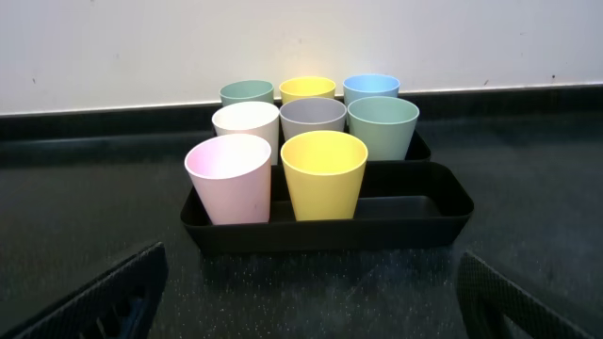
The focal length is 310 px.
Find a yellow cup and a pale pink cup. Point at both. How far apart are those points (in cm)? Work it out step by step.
Yellow cup: at (323, 154), depth: about 30.3 cm
Pale pink cup: at (227, 161), depth: about 30.3 cm
Offset in the image plane: about 9.5 cm
Depth offset = 30.3 - 30.3 = 0.0 cm
Total distance = sqrt(offset in the image plane^2 + depth offset^2) = sqrt(9.5^2 + 0.0^2) = 9.5 cm
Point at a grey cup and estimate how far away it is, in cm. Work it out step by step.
Location: (311, 114)
Edges: (281, 121), (346, 111)
Size in pixels = sqrt((346 - 281)^2 + (121 - 111)^2) = 66 px
Physical size: about 7.8 cm
Depth = focal length * physical size / size in pixels = 310 * 7.8 / 66 = 36.6 cm
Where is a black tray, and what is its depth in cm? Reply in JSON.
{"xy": [415, 203], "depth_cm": 33.0}
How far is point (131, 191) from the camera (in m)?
0.389
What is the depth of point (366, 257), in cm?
27.7
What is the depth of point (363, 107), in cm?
36.0
